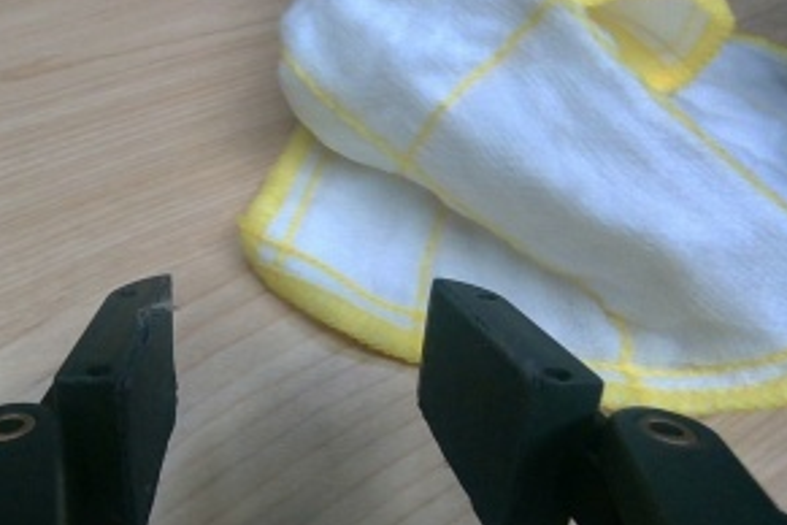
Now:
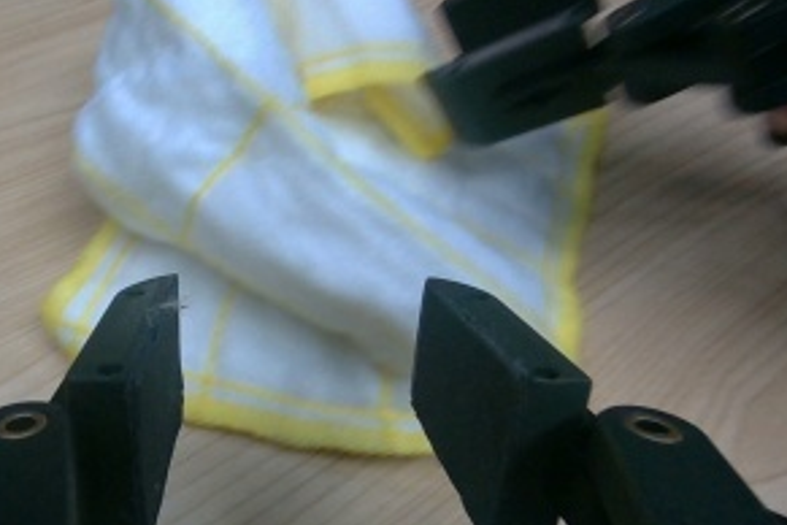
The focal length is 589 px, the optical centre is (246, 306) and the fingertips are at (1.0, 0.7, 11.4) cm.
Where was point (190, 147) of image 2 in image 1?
[441, 49]
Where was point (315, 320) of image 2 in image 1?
[542, 259]
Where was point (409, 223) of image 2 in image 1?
[711, 143]
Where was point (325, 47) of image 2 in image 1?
out of view
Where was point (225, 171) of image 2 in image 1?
[481, 78]
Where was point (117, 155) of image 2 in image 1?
[344, 58]
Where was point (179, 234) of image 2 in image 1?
[406, 150]
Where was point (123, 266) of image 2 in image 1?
[317, 188]
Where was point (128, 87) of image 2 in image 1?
out of view
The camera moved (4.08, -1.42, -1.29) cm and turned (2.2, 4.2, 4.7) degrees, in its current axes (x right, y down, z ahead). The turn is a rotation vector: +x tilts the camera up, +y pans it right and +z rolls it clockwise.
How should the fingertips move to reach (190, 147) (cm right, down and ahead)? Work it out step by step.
Match in image 1: (441, 49)
Lens distortion: small
Corrected for the turn = (441, 49) rotated by (-2.2, -4.2, -4.7) degrees = (372, 67)
Parallax in x = 372 - 190 = 182 px
Pixels from centre = 372 - 246 = 126 px
Depth = (focal length * move right - pixels from centre * move ahead) / parallax = (589 * 4.08 - 126 * (-1.29)) / 182 = (2403.12 - (-162.54)) / 182 = 2565.66 / 182 = 14.1 cm
Right of the camera = (x - centre x) * depth / focal length = (190 - 246) * 14.1 / 589 = -1.3 cm
Down from the camera = (y - centre y) * depth / focal length = (147 - 306) * 14.1 / 589 = -3.8 cm
Offset = (right, down, depth) - fingertips = (-1.3, -3.8, 14.1) - (1.0, 0.7, 11.4) = (-2.3, -4.5, 2.7) cm
Would closing now pinch that exact spot? no
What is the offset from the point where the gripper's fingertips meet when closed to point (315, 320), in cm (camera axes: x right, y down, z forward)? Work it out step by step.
Match in image 1: (542, 259)
Lens distortion: small
Corrected for the turn = (542, 259) rotated by (-2.2, -4.2, -4.7) degrees = (485, 261)
Parallax in x = 485 - 315 = 170 px
Pixels from centre = 485 - 246 = 239 px
Depth = (focal length * move right - pixels from centre * move ahead) / parallax = (589 * 4.08 - 239 * (-1.29)) / 170 = (2403.12 - (-308.31)) / 170 = 2711.43 / 170 = 15.9 cm
Right of the camera = (x - centre x) * depth / focal length = (315 - 246) * 15.9 / 589 = 1.9 cm
Down from the camera = (y - centre y) * depth / focal length = (320 - 306) * 15.9 / 589 = 0.4 cm
Offset = (right, down, depth) - fingertips = (1.9, 0.4, 15.9) - (1.0, 0.7, 11.4) = (0.9, -0.3, 4.5) cm
Would closing now pinch that exact spot? no
